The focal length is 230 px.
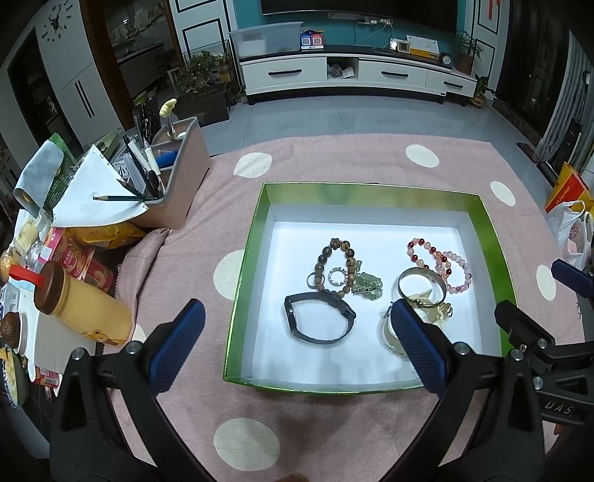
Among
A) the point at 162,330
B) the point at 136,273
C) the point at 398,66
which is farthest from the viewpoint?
the point at 398,66

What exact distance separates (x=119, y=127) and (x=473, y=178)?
282.2 centimetres

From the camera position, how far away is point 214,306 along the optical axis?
0.25 meters

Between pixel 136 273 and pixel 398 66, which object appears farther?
pixel 398 66

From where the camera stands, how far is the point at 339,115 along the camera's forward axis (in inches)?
52.86

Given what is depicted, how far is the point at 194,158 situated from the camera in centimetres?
33.9

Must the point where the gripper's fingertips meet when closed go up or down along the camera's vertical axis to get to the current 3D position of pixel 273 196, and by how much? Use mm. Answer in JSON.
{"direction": "up", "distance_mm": 80}

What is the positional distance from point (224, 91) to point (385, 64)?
118.4 centimetres

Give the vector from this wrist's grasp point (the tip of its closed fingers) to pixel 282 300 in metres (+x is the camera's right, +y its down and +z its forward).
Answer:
(-0.015, 0.038, 0.116)

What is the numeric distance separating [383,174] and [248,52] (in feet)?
4.87

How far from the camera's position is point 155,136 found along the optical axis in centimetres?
31.9

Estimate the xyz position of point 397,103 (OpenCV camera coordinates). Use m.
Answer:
(0.787, -1.033, 1.453)

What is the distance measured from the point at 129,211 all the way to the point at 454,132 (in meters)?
1.83

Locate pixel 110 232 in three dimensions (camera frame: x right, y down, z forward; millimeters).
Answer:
(-268, -3, 247)

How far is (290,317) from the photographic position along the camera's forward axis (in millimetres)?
205

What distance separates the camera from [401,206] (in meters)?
0.26

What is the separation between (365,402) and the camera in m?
0.17

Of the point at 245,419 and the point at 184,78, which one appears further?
the point at 184,78

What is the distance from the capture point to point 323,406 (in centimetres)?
17.8

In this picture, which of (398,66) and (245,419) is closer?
(245,419)

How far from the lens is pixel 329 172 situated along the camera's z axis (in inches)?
14.20

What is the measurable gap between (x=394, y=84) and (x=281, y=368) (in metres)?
1.93

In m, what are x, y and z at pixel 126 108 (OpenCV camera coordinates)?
(-1.827, -1.357, 1.642)

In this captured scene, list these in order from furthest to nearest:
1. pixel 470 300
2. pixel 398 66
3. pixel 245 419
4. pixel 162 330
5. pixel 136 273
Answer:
1. pixel 398 66
2. pixel 136 273
3. pixel 470 300
4. pixel 245 419
5. pixel 162 330

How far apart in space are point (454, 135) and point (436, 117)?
0.780 feet

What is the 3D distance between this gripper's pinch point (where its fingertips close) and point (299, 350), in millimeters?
118

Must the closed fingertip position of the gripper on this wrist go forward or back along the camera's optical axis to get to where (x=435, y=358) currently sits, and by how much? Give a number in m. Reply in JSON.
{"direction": "back", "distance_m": 0.069}
